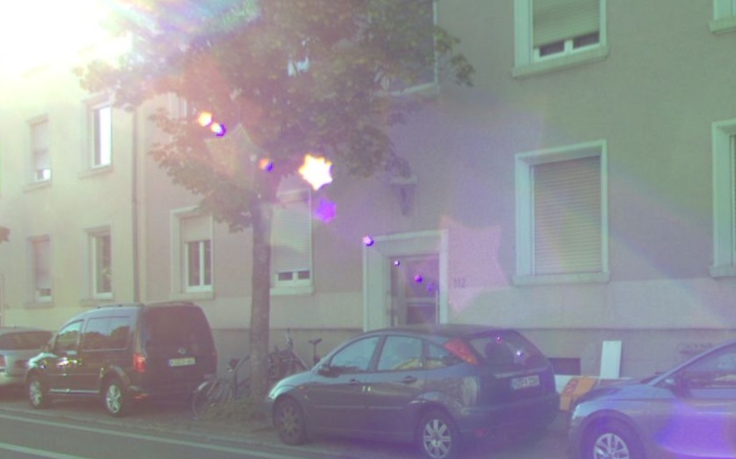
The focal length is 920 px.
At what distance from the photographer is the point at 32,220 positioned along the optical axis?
1047 inches

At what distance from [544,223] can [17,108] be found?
1876 cm

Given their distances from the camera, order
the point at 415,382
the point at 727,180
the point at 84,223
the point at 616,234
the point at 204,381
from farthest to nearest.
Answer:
the point at 84,223 → the point at 204,381 → the point at 616,234 → the point at 727,180 → the point at 415,382

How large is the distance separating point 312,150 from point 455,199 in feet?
10.1

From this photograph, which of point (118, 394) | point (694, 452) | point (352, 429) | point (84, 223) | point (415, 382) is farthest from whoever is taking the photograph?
point (84, 223)

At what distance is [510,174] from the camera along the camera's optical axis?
14.2 m

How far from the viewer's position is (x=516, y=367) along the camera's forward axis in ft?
32.6

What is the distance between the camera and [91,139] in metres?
24.8

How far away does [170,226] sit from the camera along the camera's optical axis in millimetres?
21337

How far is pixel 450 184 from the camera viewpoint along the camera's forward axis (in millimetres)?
15107

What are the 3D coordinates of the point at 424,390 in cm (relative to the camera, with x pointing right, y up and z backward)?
(63, -172, -1001)

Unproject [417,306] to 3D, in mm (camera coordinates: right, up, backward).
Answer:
(879, -1286, -15887)

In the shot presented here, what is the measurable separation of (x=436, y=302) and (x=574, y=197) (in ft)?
10.4

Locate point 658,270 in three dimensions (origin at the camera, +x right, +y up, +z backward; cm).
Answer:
(396, -53, -1219)

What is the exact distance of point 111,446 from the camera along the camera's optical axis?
12583 millimetres

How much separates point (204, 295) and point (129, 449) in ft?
28.7

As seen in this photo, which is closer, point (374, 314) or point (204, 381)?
point (204, 381)

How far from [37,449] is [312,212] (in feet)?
23.3

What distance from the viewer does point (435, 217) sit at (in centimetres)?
1532

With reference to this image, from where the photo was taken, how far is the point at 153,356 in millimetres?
15334

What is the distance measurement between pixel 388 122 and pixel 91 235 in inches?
433

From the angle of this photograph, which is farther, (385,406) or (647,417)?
(385,406)

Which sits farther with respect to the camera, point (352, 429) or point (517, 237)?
point (517, 237)
